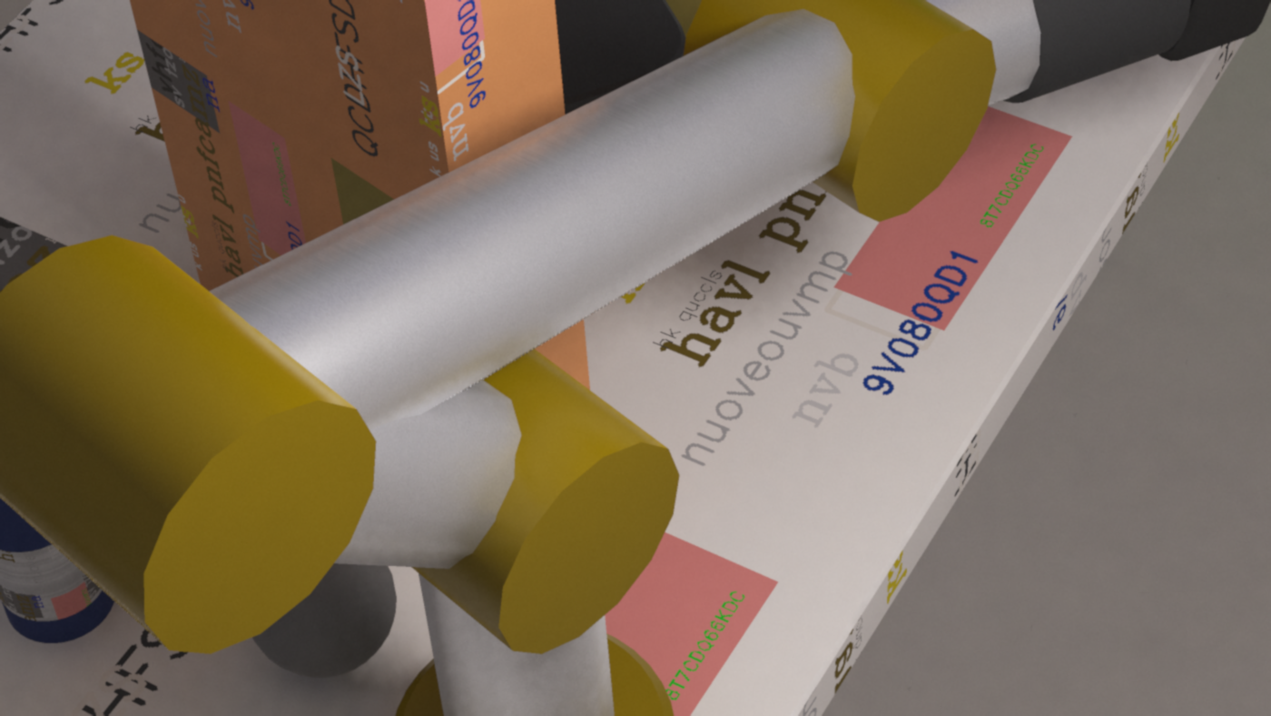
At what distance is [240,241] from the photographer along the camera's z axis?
1.093 meters

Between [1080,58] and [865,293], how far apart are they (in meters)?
0.169

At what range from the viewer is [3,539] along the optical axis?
100.4 centimetres

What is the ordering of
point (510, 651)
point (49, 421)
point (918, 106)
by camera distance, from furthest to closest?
point (918, 106), point (510, 651), point (49, 421)

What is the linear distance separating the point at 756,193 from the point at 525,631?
17.2 centimetres

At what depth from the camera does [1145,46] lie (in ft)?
3.415

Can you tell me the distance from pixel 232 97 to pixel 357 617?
19.7cm

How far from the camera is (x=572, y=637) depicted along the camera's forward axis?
0.867m

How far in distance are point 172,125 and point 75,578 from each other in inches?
7.07

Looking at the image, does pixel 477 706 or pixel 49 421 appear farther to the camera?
pixel 477 706

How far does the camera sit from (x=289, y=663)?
101.1cm

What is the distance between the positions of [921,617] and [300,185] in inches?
40.79

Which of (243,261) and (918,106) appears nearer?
(918,106)

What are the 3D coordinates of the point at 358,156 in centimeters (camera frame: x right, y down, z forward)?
(-9.8, -7.1, 97.5)

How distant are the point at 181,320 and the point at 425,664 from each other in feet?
1.168

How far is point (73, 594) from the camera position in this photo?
1037mm

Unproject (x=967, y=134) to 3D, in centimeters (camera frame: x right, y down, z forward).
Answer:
(12.2, -8.2, 101.2)

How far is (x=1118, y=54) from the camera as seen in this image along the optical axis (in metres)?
1.034

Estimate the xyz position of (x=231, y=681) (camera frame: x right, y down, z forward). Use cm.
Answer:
(-15.3, 12.2, 103.9)

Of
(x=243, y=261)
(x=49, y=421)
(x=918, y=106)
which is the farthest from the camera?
(x=243, y=261)

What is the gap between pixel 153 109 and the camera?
1242mm

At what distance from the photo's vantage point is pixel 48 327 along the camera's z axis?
2.316 feet
